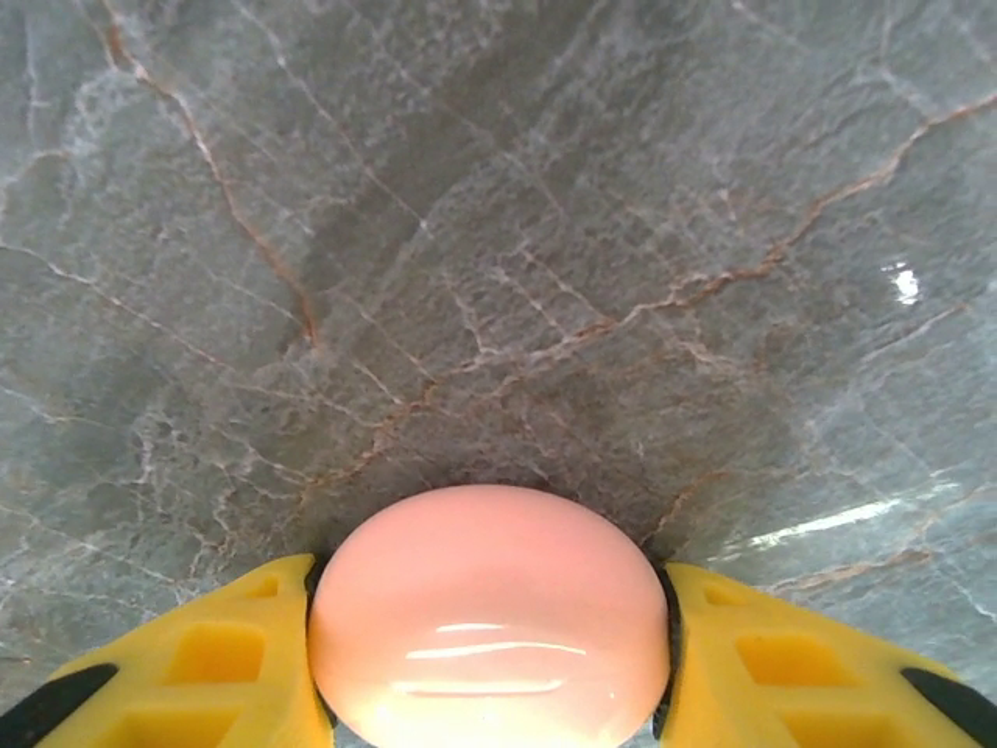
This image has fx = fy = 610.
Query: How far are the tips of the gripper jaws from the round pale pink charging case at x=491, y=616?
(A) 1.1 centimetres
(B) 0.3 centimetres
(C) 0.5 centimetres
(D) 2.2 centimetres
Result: (D) 2.2 centimetres
